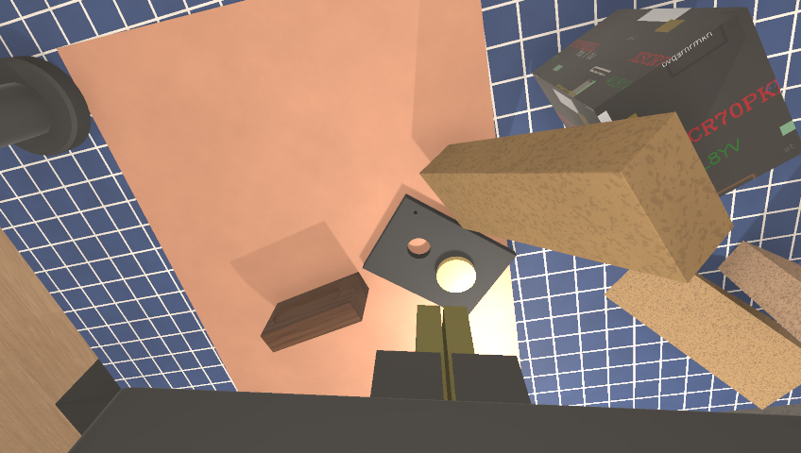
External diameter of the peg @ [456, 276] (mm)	42
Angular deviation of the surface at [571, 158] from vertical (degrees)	0
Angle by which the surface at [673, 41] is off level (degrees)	90
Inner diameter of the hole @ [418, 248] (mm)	25
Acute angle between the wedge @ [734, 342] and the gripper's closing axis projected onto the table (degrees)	29
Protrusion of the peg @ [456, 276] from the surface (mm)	7
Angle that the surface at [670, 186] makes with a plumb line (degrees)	59
